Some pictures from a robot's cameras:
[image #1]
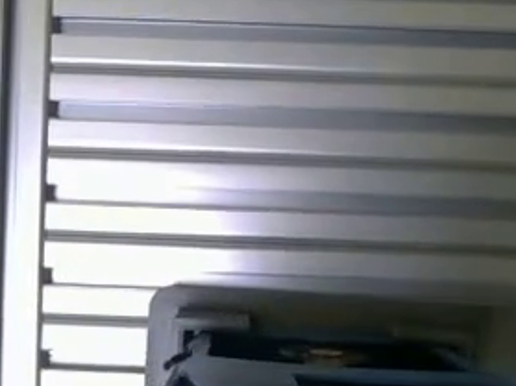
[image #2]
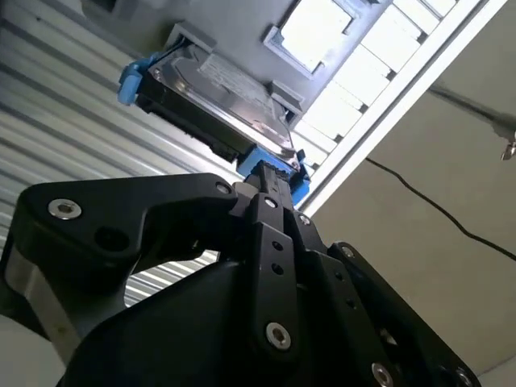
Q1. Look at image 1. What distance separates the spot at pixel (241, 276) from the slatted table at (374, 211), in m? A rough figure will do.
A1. 0.07 m.

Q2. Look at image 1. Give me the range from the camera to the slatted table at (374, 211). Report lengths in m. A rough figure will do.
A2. 0.35 m.

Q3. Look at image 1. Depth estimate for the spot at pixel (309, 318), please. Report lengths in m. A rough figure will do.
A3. 0.34 m.

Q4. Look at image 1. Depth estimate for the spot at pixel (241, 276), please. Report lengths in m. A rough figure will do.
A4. 0.34 m.

